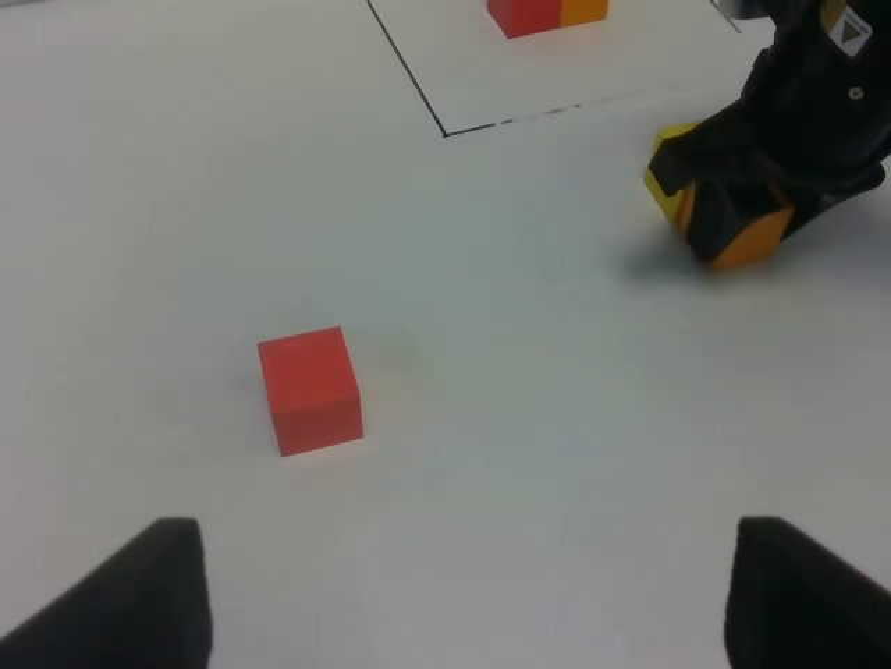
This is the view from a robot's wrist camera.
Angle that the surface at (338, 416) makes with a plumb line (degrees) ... 1
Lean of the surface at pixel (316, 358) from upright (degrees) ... 89
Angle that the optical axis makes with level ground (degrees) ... 53
